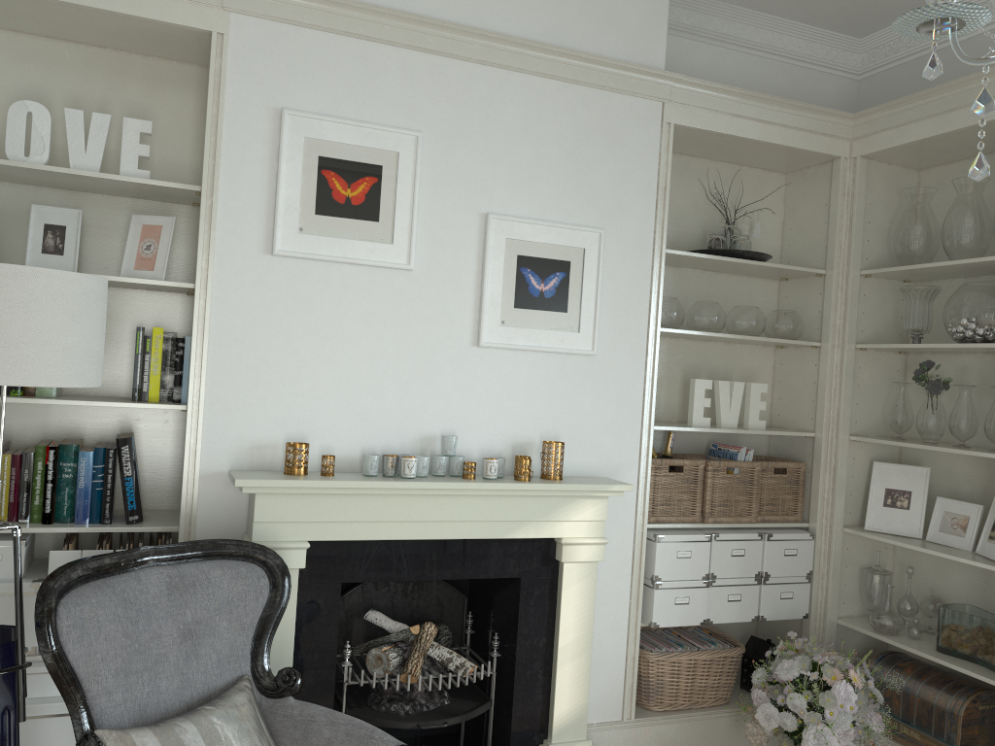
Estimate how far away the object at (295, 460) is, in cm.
289.2
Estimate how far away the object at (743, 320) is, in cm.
388.3
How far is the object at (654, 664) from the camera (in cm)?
376.4
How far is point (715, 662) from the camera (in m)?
3.813
